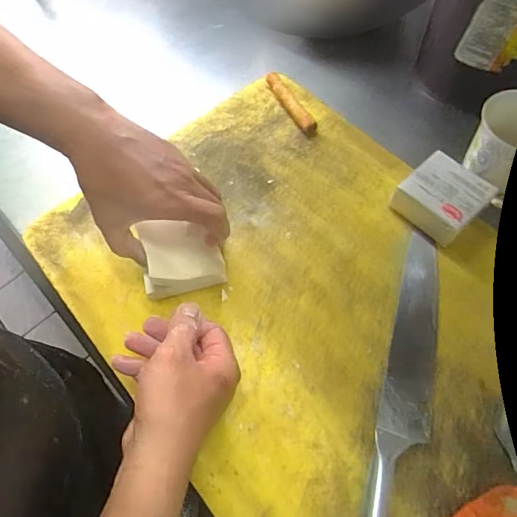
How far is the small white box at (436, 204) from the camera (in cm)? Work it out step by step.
Endpoints: (410, 173), (472, 220)
Real size ≈ 8.4 cm
Apparent size = √((472 - 410)² + (220 - 173)²) = 78 px
Focal length ≈ 420 px
Depth = focal length · real size / apparent size = 420 · 8.4 / 78 = 45.2 cm
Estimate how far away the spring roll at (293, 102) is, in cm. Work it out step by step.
Endpoints: (268, 73), (314, 134)
Real size ≈ 9.8 cm
Apparent size = √((314 - 268)² + (134 - 73)²) = 76 px
Depth = focal length · real size / apparent size = 420 · 9.8 / 76 = 54.2 cm
